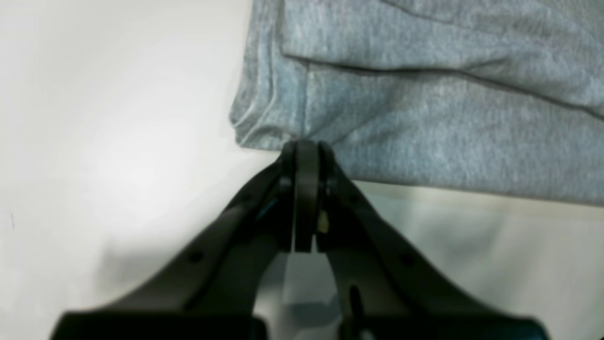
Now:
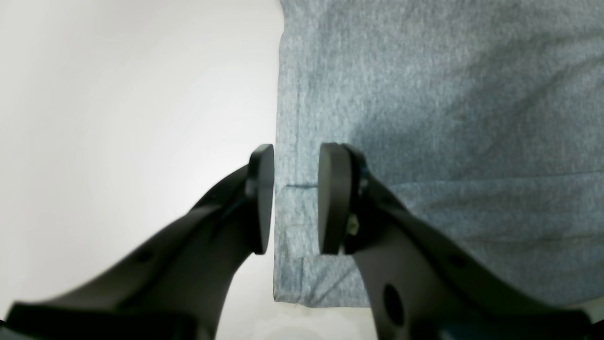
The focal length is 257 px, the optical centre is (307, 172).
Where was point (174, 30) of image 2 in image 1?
out of view
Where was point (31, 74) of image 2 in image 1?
out of view
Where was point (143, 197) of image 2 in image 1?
out of view
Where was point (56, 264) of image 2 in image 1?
out of view
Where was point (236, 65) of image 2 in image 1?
out of view
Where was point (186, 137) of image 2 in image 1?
[68, 27]
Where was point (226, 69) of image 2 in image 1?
out of view
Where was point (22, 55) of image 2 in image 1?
out of view
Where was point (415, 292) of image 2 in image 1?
on the gripper
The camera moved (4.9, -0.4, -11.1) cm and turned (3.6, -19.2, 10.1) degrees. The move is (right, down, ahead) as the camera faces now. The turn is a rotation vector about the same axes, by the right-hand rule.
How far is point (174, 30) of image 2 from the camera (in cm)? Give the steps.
Match in image 1: out of view, so can't triangulate
Depth ≈ 24.3 cm
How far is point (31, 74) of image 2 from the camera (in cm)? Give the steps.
Match in image 1: out of view, so can't triangulate
Depth ≈ 25.0 cm
